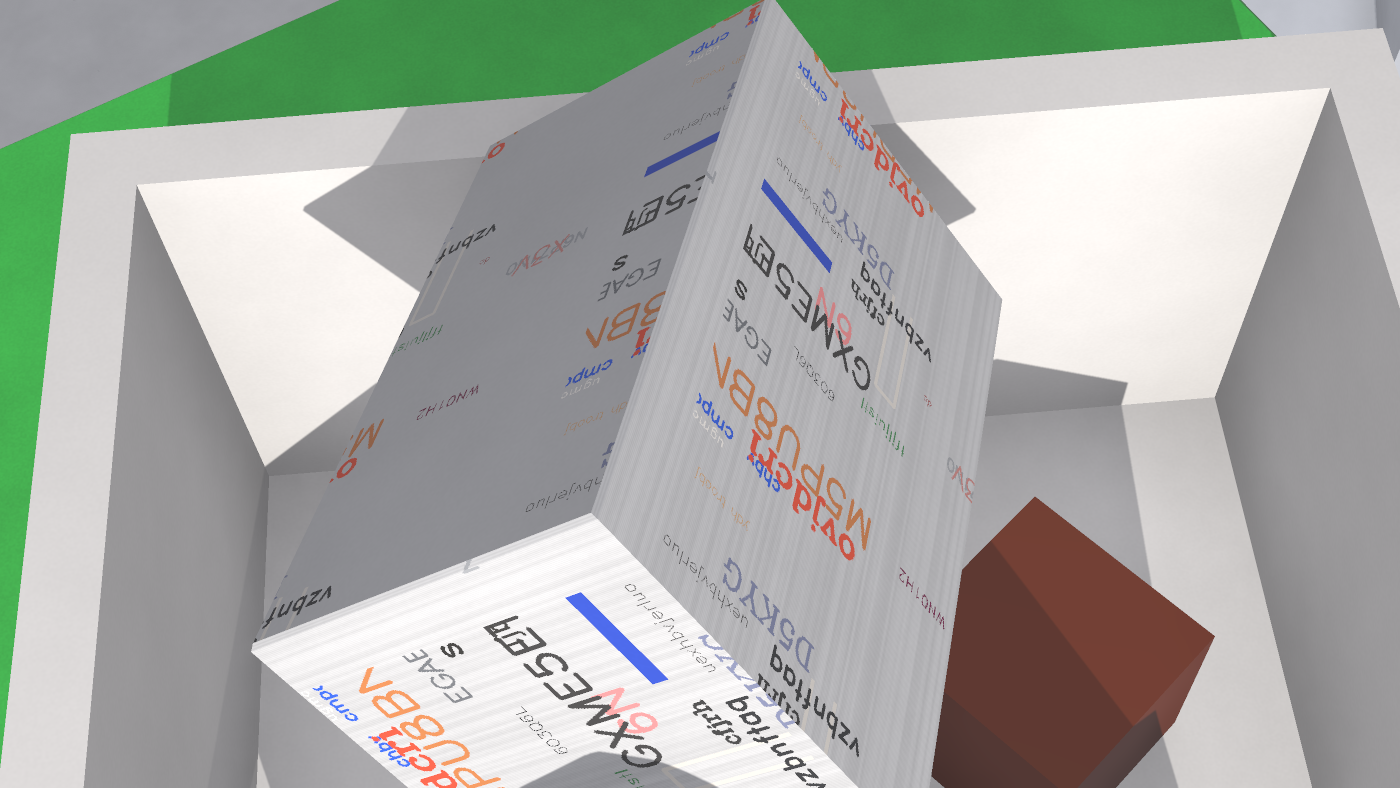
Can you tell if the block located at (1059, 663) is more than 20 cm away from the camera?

yes

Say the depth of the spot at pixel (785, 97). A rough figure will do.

about 34 cm

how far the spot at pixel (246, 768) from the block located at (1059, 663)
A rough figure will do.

about 18 cm

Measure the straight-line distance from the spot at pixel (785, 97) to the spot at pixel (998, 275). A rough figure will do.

about 11 cm

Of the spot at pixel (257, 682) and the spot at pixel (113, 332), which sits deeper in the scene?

the spot at pixel (257, 682)

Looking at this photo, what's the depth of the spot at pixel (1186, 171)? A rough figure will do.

about 40 cm

